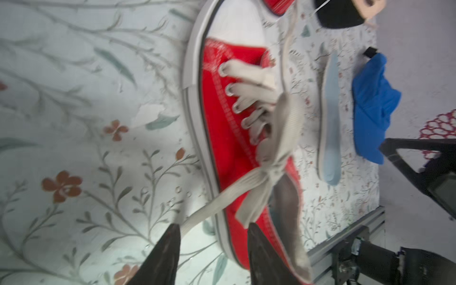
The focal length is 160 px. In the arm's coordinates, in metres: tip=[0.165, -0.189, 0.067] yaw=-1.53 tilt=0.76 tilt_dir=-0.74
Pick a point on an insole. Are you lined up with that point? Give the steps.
Insole: at (330, 118)
Going straight down, the gripper lands at: (183, 204)
Error right in the image: about 0.294 m
Error up in the image: about 0.100 m
Image right, in the arm's axes = (cos(yaw), sin(yaw)) = (cos(-1.53), sin(-1.53)) = (0.041, -0.999)
Image up, in the arm's axes = (-sin(yaw), cos(yaw)) = (0.999, 0.041)
Move = error right * image right + error up * image up = 0.294 * (0.041, -0.999) + 0.100 * (0.999, 0.041) = (0.112, -0.290) m
New position = tip + move = (0.165, -0.189) + (0.112, -0.290) = (0.277, -0.479) m
Length of the move = sqrt(0.112^2 + (-0.290)^2) = 0.311 m
Lined up (within 0.02 m)? 0.311 >= 0.02, so no
